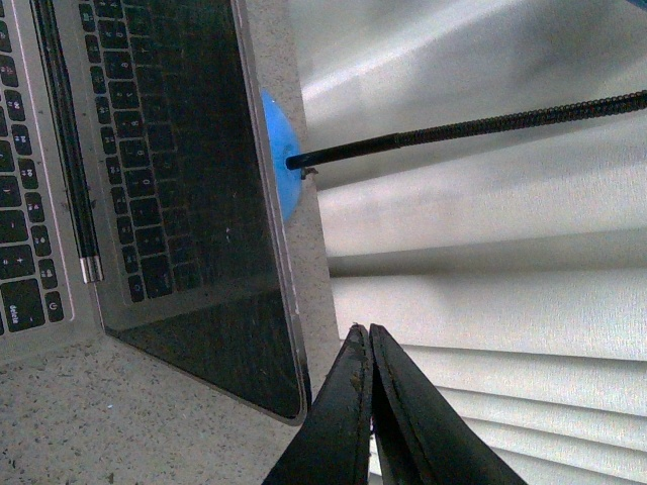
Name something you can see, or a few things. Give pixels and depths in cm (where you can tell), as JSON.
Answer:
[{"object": "screen", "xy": [192, 152]}, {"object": "black gooseneck", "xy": [465, 130], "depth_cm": 26.1}]

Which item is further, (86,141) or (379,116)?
(379,116)

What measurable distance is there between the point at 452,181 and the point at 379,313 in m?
0.15

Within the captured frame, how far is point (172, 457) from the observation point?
28.0cm

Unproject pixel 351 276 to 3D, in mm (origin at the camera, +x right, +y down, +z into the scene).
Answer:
(30, 32, 452)

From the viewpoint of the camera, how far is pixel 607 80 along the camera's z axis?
0.28 meters

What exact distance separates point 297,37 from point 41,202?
32.2 cm

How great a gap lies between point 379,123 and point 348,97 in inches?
1.58

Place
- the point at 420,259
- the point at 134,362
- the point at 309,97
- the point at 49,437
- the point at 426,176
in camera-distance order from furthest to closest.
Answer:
1. the point at 309,97
2. the point at 420,259
3. the point at 426,176
4. the point at 134,362
5. the point at 49,437

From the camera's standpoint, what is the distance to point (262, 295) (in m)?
0.09

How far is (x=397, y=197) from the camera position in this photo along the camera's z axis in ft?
1.21

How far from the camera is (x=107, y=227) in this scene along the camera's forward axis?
23.2 centimetres

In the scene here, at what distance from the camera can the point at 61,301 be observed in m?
0.23

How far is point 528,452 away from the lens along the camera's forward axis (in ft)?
1.05

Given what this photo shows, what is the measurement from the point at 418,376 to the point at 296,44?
43.8 centimetres

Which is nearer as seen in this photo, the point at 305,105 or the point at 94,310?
the point at 94,310

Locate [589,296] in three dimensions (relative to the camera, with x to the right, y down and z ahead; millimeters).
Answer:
(188, 35, 282)

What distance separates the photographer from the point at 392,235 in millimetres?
384
